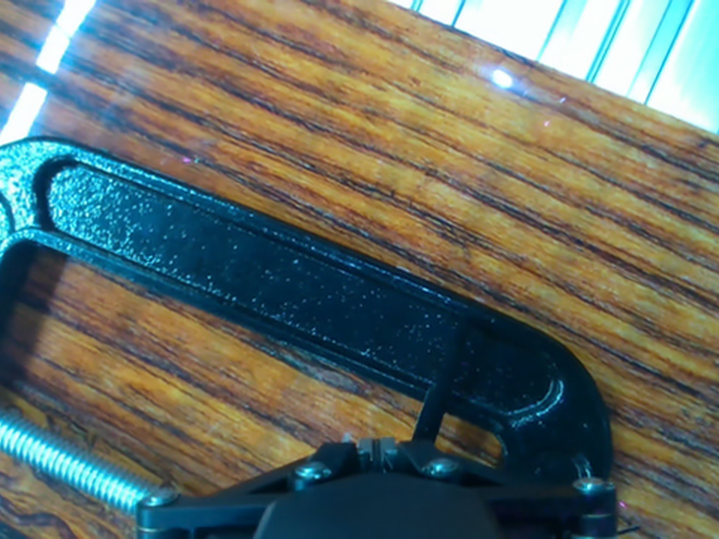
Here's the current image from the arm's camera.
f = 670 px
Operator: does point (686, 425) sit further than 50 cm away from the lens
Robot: no
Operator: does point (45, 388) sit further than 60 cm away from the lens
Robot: no
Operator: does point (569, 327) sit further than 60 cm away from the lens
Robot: no
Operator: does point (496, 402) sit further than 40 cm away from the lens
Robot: no
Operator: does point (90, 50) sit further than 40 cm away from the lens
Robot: no
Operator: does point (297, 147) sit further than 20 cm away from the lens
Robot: yes
